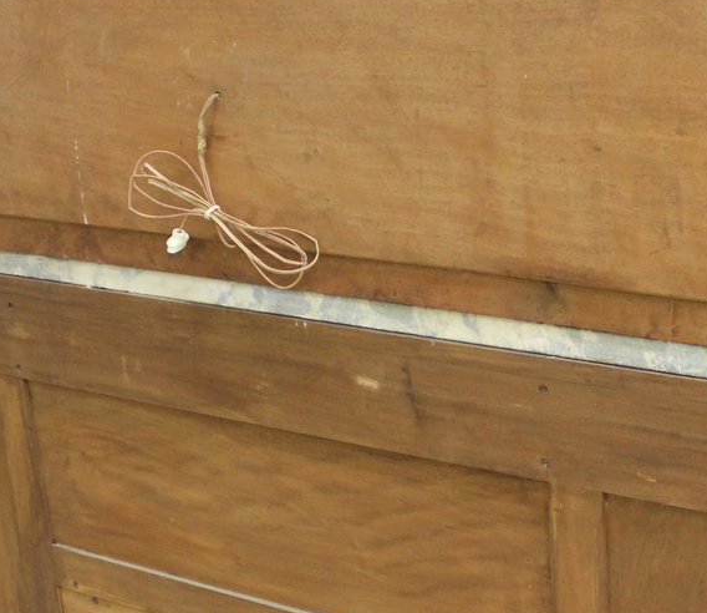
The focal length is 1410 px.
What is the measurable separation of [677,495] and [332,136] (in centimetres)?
46

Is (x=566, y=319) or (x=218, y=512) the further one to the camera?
(x=218, y=512)

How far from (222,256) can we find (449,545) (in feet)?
1.24

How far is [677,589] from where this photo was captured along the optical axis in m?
1.28

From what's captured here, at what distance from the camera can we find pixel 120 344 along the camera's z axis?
5.25ft

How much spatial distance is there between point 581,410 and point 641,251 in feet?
0.54

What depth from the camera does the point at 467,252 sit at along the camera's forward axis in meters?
1.29

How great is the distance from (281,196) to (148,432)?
0.39 meters

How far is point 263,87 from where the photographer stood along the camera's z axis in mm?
1366

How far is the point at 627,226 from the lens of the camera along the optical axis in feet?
3.91

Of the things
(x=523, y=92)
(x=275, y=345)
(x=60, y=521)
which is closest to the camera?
(x=523, y=92)

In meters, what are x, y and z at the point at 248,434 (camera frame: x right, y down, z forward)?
(-0.11, 0.14, 1.54)

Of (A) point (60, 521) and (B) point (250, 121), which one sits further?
(A) point (60, 521)

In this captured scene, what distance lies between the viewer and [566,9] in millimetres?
1165

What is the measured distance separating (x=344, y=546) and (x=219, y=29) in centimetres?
55

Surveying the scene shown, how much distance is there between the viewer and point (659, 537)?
1.27m

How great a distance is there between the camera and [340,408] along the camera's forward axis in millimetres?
1433

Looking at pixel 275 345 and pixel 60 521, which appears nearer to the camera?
pixel 275 345

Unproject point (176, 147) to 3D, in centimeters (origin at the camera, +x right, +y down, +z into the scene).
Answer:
(-18, -16, 145)

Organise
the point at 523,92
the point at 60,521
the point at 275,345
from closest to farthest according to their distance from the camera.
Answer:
the point at 523,92 < the point at 275,345 < the point at 60,521

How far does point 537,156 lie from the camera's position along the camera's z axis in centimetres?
122

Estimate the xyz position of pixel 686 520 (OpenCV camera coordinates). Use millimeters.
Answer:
(300, 192, 1251)

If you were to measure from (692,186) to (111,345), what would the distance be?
732 mm
